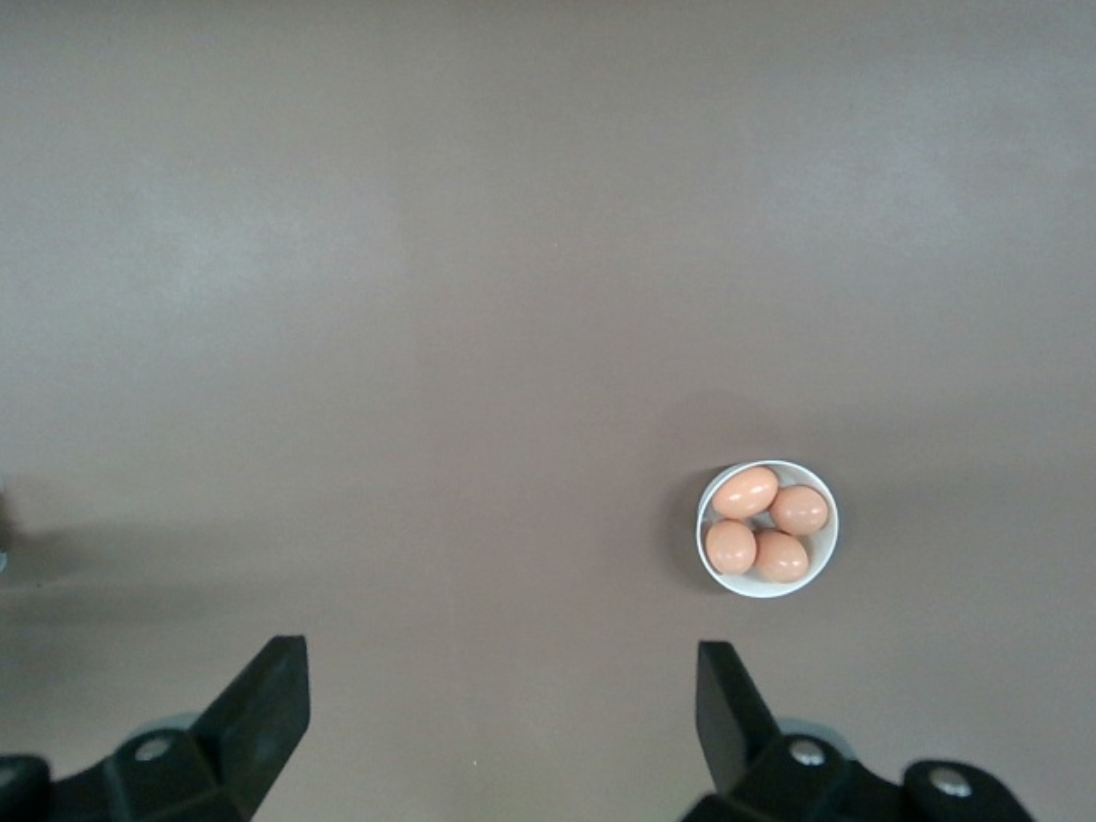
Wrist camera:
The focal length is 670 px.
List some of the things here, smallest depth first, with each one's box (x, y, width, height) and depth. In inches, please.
- brown egg: [704, 521, 53, 54]; 21.3 in
- brown egg: [755, 531, 55, 53]; 21.3 in
- brown egg: [769, 486, 60, 50]; 21.5 in
- brown egg: [711, 466, 68, 53]; 21.6 in
- white bowl: [695, 461, 144, 137]; 21.9 in

